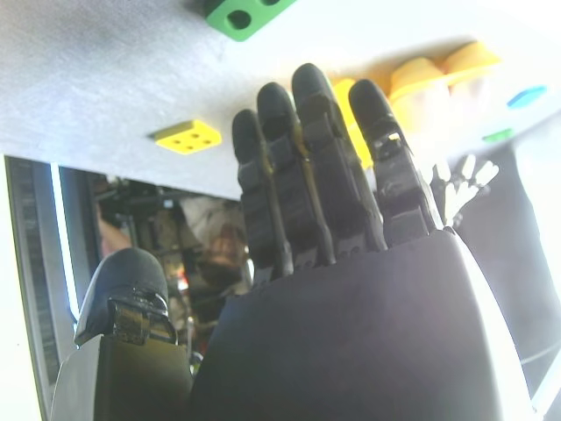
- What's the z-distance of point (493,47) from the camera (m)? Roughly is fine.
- 0.23 m
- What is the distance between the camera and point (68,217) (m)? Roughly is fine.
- 0.44 m
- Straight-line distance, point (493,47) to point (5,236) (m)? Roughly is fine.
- 0.57 m
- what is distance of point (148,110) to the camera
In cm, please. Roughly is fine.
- 21 cm
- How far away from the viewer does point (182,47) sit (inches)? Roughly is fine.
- 6 in
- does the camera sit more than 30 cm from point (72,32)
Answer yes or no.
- no
